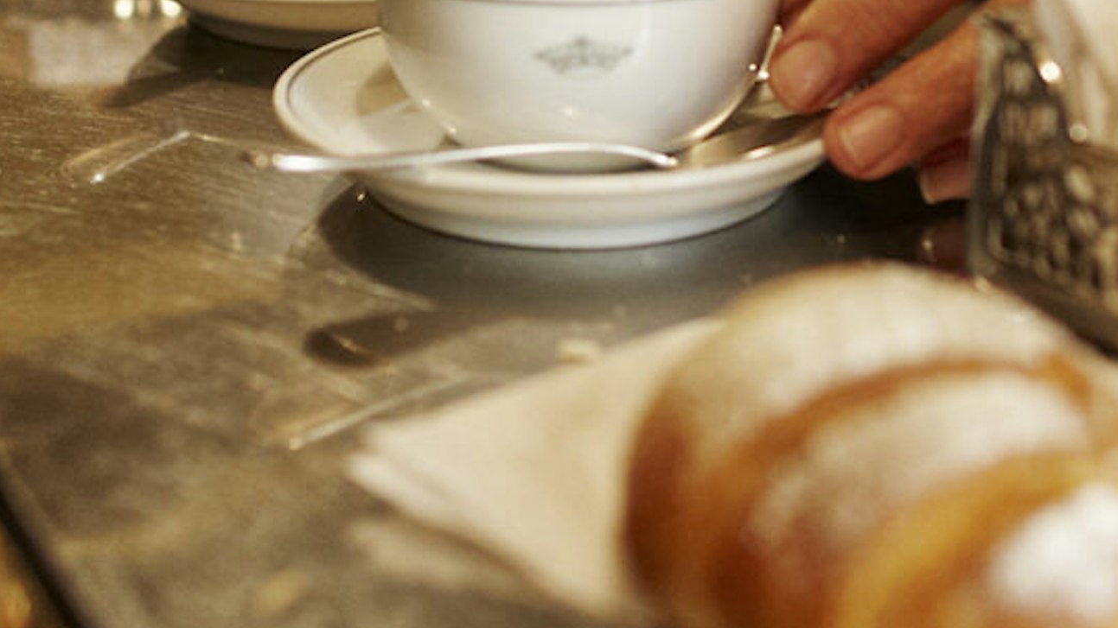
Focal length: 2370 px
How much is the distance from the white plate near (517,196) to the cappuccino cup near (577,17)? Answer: Approx. 4.6 centimetres.
